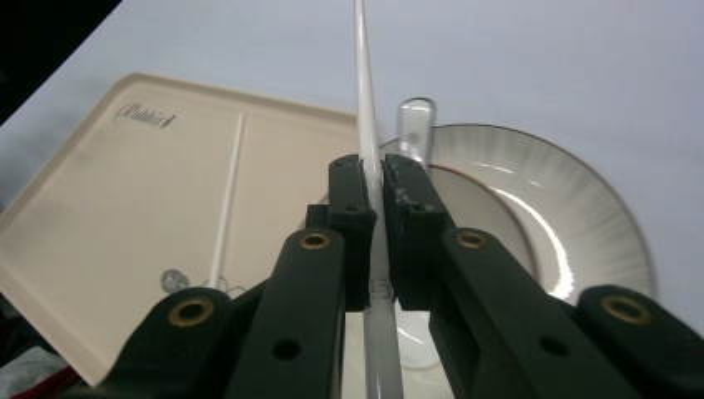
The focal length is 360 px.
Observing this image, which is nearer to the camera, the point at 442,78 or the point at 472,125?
the point at 472,125

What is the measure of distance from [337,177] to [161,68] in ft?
1.56

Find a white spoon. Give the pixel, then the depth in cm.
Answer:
(415, 120), 17.5 cm

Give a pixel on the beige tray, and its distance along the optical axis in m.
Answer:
(100, 241), 0.340 m

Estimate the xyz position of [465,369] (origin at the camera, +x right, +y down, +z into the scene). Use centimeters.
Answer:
(2.1, 3.2, 6.6)

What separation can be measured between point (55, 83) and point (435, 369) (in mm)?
687

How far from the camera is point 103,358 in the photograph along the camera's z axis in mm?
276

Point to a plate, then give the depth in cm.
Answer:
(573, 216), 19.8 cm

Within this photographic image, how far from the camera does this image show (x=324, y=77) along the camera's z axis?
349mm

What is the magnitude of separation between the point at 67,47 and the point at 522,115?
0.79 meters

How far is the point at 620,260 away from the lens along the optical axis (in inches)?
6.90

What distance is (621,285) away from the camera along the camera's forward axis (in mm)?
172

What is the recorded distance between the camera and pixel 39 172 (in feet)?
1.37

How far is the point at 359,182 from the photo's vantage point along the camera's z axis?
0.09 m

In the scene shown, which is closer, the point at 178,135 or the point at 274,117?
the point at 274,117

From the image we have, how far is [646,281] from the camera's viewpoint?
0.16 metres

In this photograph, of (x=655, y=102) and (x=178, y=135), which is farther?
(x=178, y=135)

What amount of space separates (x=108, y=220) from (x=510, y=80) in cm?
38.3

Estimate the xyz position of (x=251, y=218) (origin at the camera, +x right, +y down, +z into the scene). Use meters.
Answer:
(-0.080, 0.016, 0.289)

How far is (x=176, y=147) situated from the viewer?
0.37 meters

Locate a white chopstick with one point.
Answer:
[362, 75]
